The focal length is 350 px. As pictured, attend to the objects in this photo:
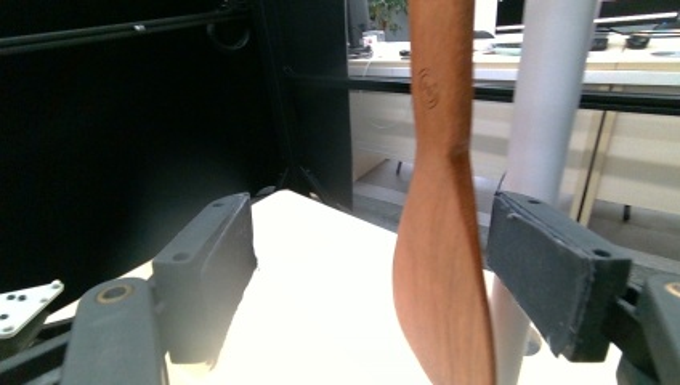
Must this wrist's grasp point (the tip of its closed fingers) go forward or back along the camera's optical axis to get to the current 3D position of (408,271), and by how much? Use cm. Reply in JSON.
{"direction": "forward", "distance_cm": 4.1}

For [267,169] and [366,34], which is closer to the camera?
[267,169]

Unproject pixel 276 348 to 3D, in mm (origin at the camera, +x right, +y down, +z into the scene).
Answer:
(-77, 193, 428)

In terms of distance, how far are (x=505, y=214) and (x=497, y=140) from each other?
1.43 meters

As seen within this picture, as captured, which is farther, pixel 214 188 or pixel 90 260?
pixel 214 188

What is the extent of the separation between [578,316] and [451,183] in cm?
4.9

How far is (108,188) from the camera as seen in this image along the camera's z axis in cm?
120.0

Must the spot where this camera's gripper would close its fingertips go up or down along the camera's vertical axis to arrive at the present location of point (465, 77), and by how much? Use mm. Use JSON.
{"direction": "up", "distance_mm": 38}

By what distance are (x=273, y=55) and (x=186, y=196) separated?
66.6 cm

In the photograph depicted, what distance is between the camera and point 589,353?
0.230ft

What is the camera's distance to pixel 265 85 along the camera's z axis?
1.52 m

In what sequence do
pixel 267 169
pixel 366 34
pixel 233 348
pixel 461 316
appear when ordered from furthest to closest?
pixel 366 34
pixel 267 169
pixel 233 348
pixel 461 316

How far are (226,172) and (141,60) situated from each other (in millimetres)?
539

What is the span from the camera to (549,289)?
76 millimetres

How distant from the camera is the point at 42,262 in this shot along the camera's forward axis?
1.10 m

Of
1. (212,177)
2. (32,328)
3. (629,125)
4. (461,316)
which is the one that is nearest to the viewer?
(461,316)

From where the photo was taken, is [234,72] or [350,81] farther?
[234,72]

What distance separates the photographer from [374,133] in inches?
69.95

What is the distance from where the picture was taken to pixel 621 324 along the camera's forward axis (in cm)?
6.5

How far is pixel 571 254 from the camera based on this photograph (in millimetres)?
69

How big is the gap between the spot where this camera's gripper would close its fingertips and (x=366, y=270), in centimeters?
43.3

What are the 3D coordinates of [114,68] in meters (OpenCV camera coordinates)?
(-0.736, -0.406, 1.134)

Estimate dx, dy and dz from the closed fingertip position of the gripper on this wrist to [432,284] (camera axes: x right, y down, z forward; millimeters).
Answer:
(27, 30, 24)

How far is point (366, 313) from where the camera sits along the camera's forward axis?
45.9 cm

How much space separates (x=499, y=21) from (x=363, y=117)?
74.8 centimetres

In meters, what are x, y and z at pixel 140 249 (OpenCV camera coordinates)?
(-0.762, 0.220, 1.327)

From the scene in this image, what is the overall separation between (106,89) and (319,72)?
2.401ft
